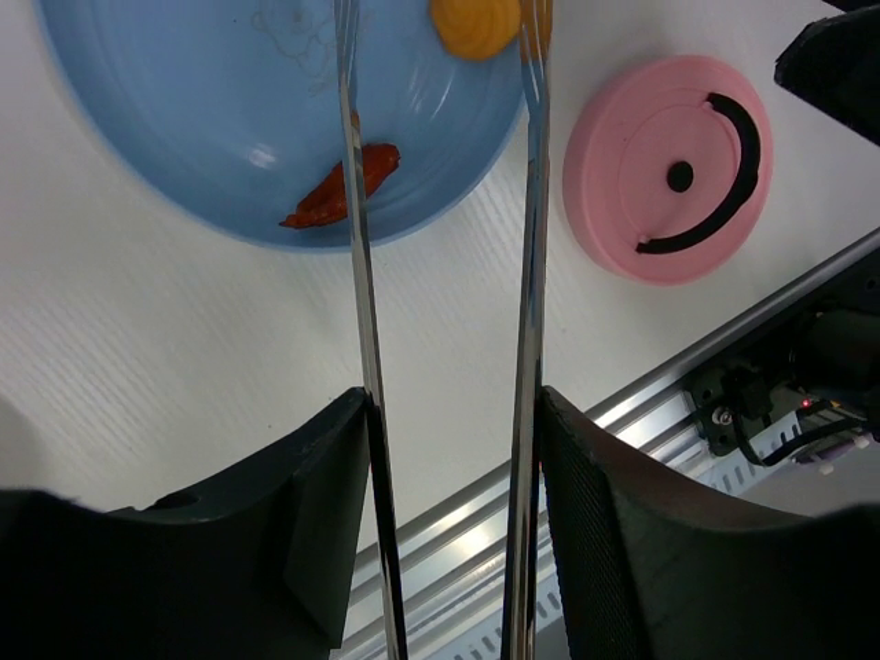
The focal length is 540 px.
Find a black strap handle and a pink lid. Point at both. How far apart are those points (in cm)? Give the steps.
Black strap handle: at (722, 103), depth ≈ 28.1 cm
Pink lid: at (670, 150), depth ≈ 28.7 cm
Difference in the image plane ≈ 3.4 cm
Depth difference = 28.7 - 28.1 = 0.6 cm
Straight-line distance = sqrt(difference in the image plane^2 + depth difference^2) = sqrt(3.4^2 + 0.6^2) = 3.5 cm
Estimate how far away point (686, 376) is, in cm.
35.5
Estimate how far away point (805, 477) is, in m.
0.420
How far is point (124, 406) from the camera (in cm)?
26.6
